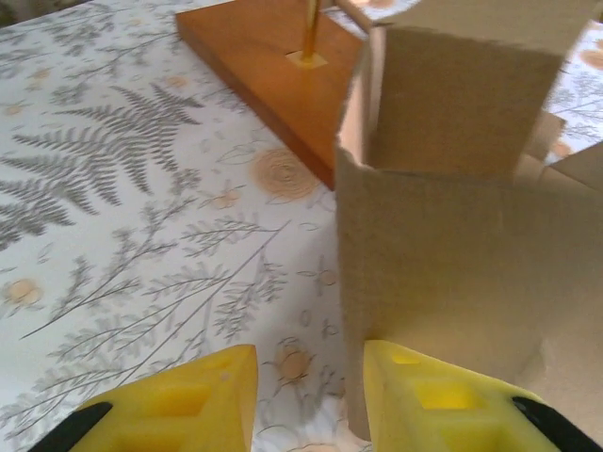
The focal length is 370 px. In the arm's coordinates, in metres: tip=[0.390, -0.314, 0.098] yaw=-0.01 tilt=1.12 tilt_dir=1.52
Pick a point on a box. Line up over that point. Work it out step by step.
Box: pixel (452, 273)
Spot straight below the gripper: (294, 420)
Gap right in the image ≈ 0.025 m
Gap up in the image ≈ 0.006 m
Image right, in the arm's axes = (cos(yaw), sin(yaw)) = (cos(-0.01), sin(-0.01)) = (1.000, -0.010)
Image up, in the arm's axes = (-sin(yaw), cos(yaw)) = (0.010, 1.000)
Move = gap right × image right + gap up × image up = 0.025 × (1.000, -0.010) + 0.006 × (0.010, 1.000) = (0.025, 0.006) m
Target = tip + move = (0.390, -0.314) + (0.025, 0.006) = (0.415, -0.308) m
Length of the move = √(0.025² + 0.006²) = 0.026 m
Lined up before the move (within 0.02 m)? 0.026 ≥ 0.02, so no
